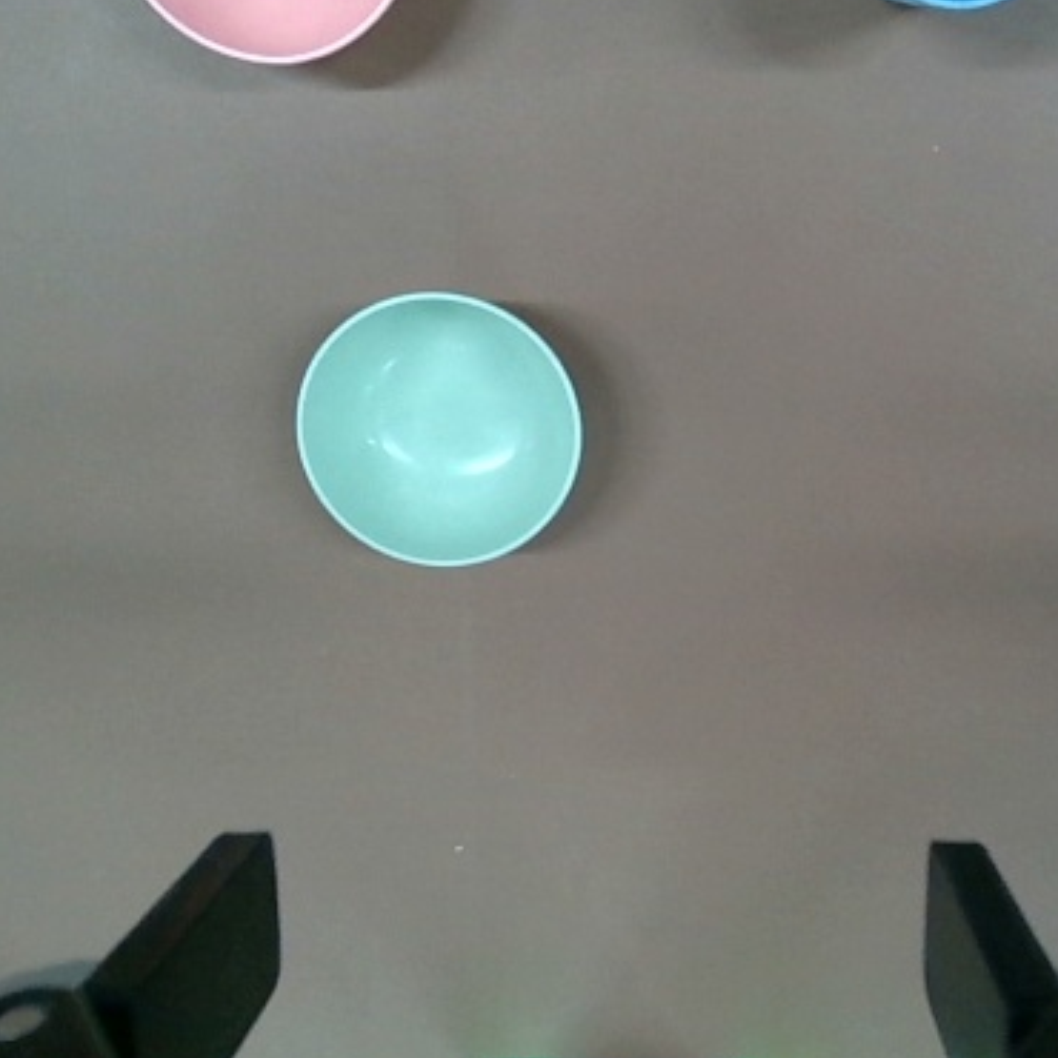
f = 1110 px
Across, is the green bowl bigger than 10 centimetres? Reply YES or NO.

YES

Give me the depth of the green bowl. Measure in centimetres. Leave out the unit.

58.6

